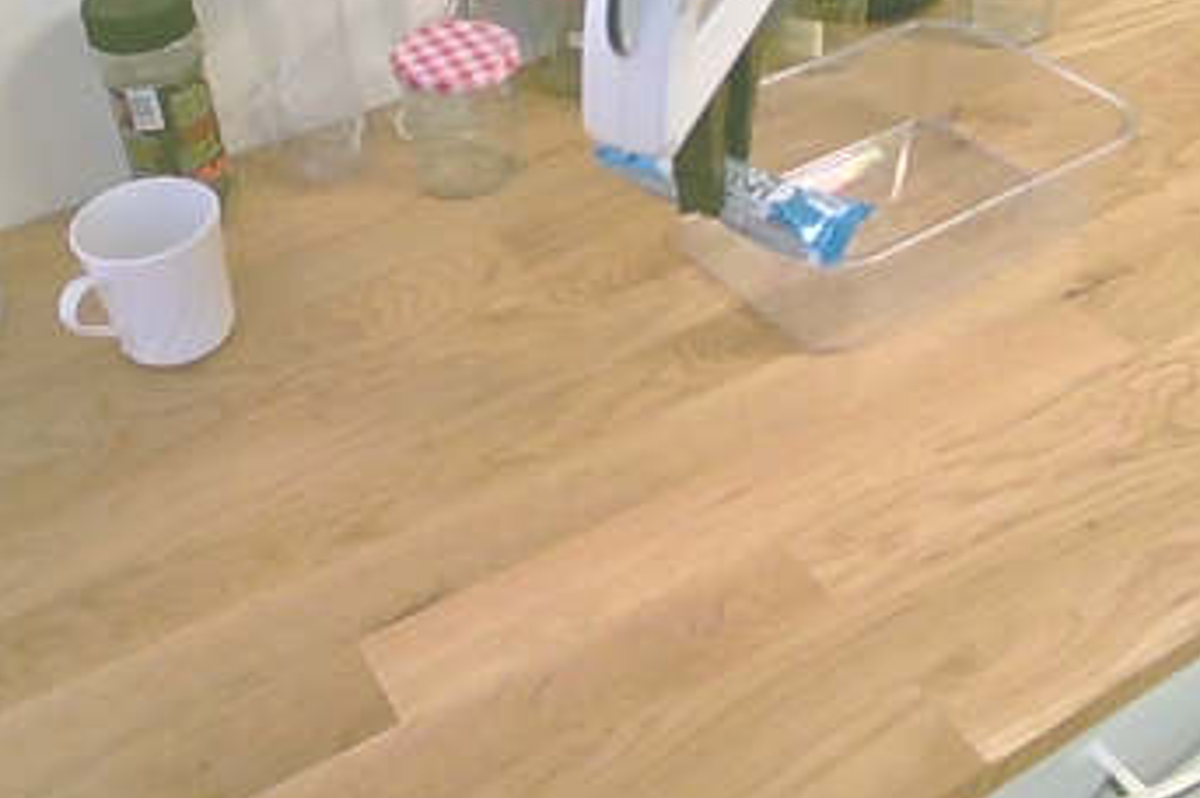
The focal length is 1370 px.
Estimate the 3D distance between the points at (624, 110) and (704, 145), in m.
0.106
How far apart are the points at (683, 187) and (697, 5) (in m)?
0.142
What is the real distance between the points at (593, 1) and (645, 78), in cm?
3.3
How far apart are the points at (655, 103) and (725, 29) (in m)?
0.060
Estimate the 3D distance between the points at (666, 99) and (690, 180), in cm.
13.4
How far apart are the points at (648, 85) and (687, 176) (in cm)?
13.7
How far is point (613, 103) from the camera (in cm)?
50.7
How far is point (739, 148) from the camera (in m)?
0.639
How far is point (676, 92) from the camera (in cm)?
50.5
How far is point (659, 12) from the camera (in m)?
0.480
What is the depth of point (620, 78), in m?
0.499
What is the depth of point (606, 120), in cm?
51.4
